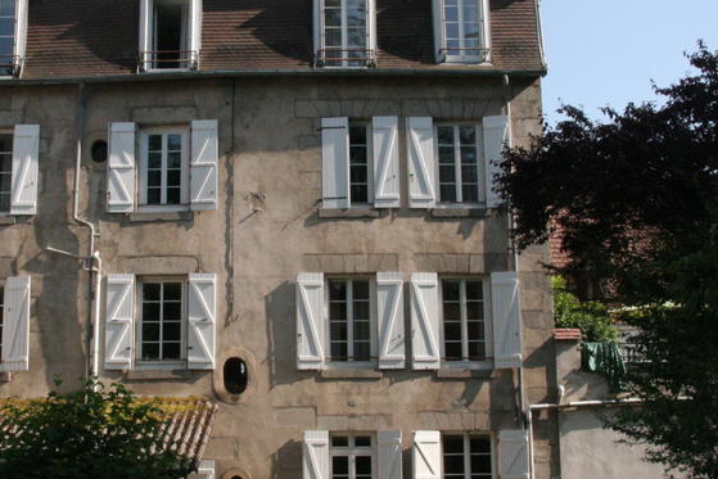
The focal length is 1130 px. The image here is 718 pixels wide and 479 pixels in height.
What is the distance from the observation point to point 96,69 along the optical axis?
57.2ft

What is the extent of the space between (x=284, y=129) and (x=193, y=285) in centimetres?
284

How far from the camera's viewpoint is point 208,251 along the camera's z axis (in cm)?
1721

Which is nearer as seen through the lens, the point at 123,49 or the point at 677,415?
the point at 677,415

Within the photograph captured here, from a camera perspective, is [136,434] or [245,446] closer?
[136,434]

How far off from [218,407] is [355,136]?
476 cm

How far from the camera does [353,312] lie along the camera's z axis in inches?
683

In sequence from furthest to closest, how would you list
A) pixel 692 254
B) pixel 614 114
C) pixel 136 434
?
pixel 614 114, pixel 692 254, pixel 136 434

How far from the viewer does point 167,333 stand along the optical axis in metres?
17.2

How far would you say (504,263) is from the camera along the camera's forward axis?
17413mm

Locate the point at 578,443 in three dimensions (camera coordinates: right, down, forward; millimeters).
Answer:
(3246, 3029, 17042)

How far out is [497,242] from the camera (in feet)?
57.3

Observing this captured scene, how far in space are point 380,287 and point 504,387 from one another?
2.37m

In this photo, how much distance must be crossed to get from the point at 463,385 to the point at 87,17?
326 inches

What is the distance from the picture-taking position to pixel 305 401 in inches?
662

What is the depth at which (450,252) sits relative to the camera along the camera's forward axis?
57.0 ft

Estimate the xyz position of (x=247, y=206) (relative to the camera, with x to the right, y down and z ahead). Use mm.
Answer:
(-1725, -516, 17341)

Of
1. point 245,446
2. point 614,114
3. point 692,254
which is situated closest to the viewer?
point 692,254

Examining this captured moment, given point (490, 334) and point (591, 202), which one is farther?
point (490, 334)

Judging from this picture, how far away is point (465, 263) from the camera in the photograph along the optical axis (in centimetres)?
1739

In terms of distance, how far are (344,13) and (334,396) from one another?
235 inches

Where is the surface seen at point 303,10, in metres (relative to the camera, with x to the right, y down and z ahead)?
(-0.88, -3.64, 17.93)

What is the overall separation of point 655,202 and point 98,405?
769cm
